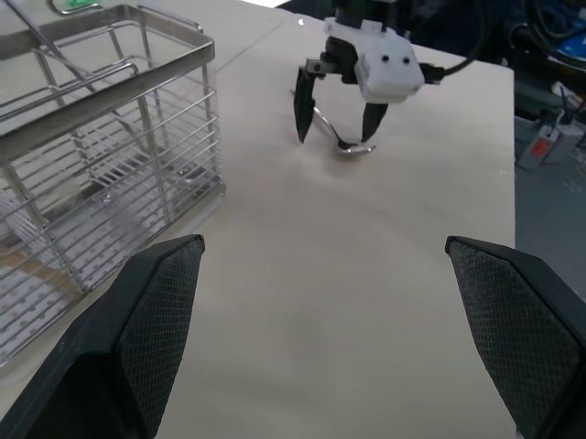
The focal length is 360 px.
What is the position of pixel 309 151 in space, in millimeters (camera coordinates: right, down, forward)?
(16, -73, 382)

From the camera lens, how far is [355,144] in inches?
15.34

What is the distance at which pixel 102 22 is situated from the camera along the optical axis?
230 mm

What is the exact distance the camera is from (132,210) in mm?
276

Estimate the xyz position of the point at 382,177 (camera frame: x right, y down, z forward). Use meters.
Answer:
(0.089, -0.043, 0.364)

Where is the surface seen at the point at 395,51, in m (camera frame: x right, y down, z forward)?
(0.078, -0.130, 0.277)

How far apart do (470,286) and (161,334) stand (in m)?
0.074

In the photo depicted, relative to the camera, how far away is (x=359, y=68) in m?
0.281

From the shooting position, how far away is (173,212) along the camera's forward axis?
0.294 meters

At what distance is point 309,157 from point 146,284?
321mm

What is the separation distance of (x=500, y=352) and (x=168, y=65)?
0.205 metres

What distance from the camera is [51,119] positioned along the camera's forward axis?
0.159 meters

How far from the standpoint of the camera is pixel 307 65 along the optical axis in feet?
1.044

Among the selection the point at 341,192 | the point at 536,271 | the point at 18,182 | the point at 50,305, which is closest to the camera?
the point at 536,271

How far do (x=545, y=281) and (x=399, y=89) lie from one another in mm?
232

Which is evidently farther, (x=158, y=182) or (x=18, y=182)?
(x=158, y=182)

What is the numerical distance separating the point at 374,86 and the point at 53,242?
235 millimetres

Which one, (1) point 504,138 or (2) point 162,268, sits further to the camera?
(1) point 504,138

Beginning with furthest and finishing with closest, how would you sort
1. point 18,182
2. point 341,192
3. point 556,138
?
1. point 556,138
2. point 341,192
3. point 18,182

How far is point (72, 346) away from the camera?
0.186 feet

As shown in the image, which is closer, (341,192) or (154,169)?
(154,169)

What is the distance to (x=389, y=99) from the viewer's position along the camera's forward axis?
11.04 inches
